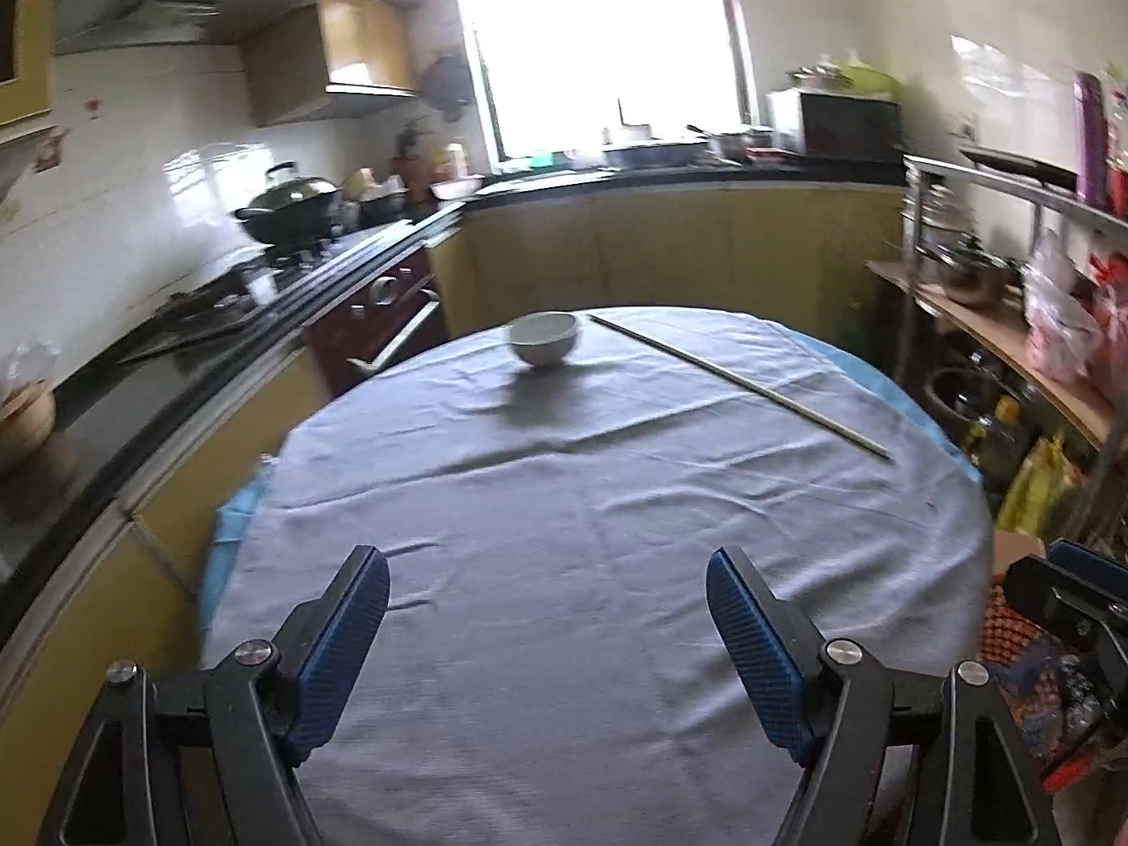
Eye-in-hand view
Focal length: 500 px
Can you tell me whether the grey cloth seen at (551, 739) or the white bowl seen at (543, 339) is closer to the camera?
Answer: grey cloth
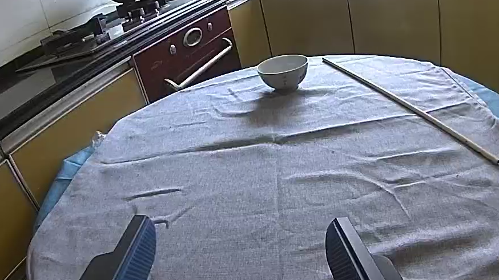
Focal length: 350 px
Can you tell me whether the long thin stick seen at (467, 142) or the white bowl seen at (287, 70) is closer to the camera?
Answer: long thin stick
